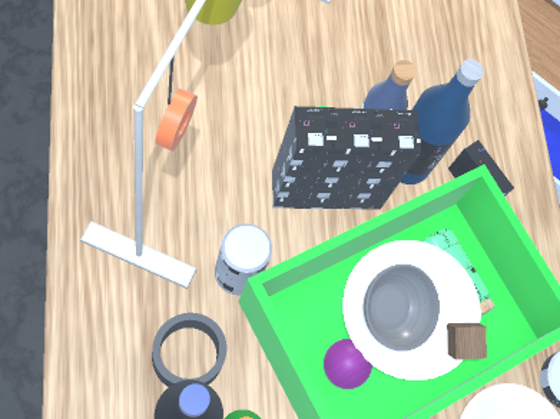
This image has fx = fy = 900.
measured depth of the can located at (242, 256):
3.8 ft
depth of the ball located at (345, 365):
3.9 ft
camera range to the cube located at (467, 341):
3.9 ft
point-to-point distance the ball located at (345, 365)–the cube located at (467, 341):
0.5 ft
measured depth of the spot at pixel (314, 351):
4.1 ft
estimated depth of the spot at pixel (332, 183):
4.1 ft
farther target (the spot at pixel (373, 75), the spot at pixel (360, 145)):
the spot at pixel (373, 75)
